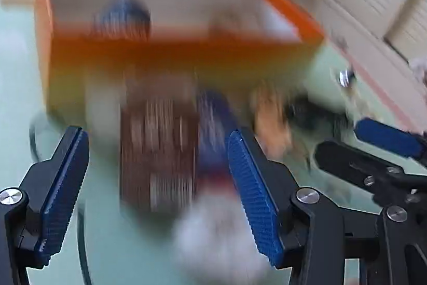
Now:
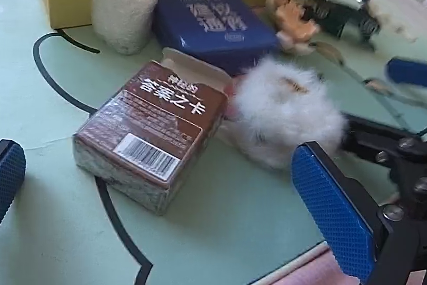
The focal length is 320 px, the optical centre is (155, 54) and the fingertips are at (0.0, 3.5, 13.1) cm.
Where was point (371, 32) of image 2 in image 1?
[342, 130]
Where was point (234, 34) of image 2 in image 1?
[212, 148]
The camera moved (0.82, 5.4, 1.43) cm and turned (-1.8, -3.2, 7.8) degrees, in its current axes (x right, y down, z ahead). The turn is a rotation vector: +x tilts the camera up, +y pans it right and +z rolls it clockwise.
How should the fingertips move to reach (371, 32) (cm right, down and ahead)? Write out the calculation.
In image 1: (342, 130)
Lens distortion: too large to triangulate
Estimated depth ≈ 20.9 cm
Right of the camera ≈ 17.0 cm
Down from the camera ≈ -1.7 cm
Offset = (right, down, depth) - fingertips = (17.0, -1.7, 20.9) - (0.0, 3.5, 13.1) = (17.0, -5.2, 7.8) cm
Would the fingertips close on that exact spot? no
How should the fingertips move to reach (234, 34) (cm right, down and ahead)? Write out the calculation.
In image 1: (212, 148)
Lens distortion: small
With the camera's turn undone = (212, 148) rotated by (1.8, 3.2, -7.8) degrees = (242, 128)
Shift in y = 128 - 34 = 94 px
Pixels from centre = 128 - 54 = 74 px
Depth = (focal length * move down - pixels from centre * move ahead) / shift = (320 * 5.4 - 74 * 1.43) / 94 = (1728 - 105.82) / 94 = 1622.18 / 94 = 17.3 cm
Right of the camera ≈ 4.4 cm
Down from the camera ≈ -1.1 cm
Offset = (right, down, depth) - fingertips = (4.4, -1.1, 17.3) - (0.0, 3.5, 13.1) = (4.4, -4.6, 4.2) cm
Would the fingertips close on that exact spot? no
